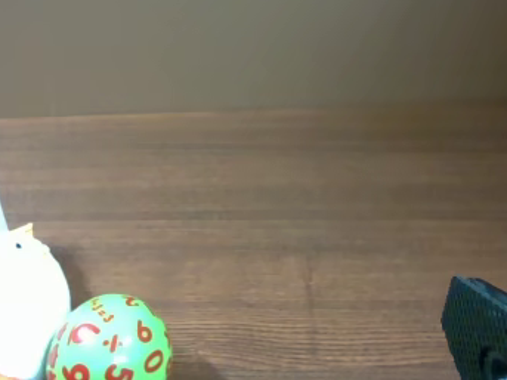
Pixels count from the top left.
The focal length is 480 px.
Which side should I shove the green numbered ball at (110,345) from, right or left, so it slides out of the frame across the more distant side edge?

Left.

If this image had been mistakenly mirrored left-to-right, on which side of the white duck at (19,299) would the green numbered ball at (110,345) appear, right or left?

Left.

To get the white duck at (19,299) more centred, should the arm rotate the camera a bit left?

Yes.

